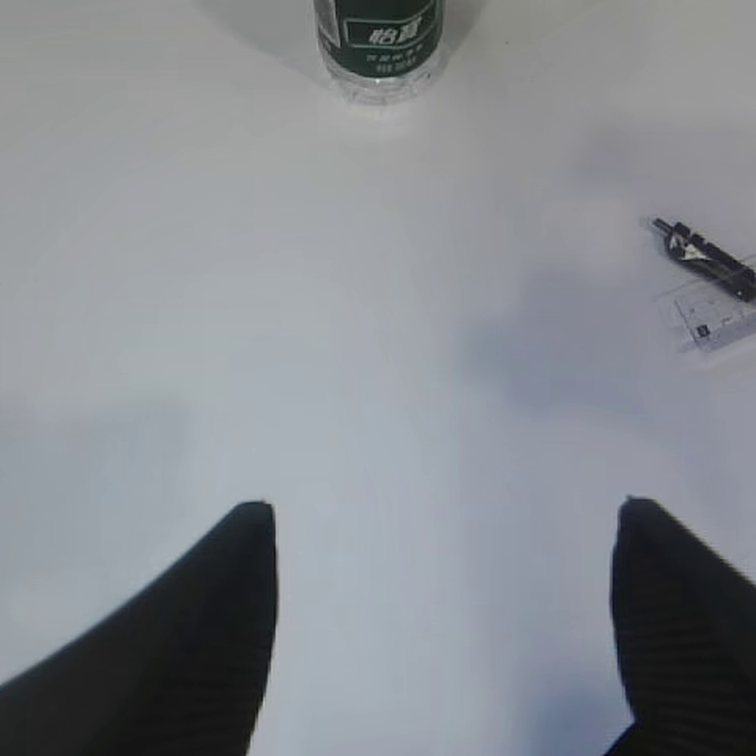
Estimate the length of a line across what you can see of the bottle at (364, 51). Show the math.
Actual span ~ 5.6 cm
Endpoints: (322, 51), (441, 51)
Apparent span = 441 - 322 = 119 px
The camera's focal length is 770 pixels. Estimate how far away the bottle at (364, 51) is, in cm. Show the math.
Distance from the camera = focal length * actual span / apparent span = 770 * 5.6 / 119 = 36.2 cm
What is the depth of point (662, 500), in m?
0.35
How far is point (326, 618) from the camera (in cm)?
33.0
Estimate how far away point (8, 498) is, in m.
0.34
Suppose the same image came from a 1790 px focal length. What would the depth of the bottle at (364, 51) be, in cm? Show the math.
Distance from the camera = focal length * actual span / apparent span = 1790 * 5.6 / 119 = 84.2 cm
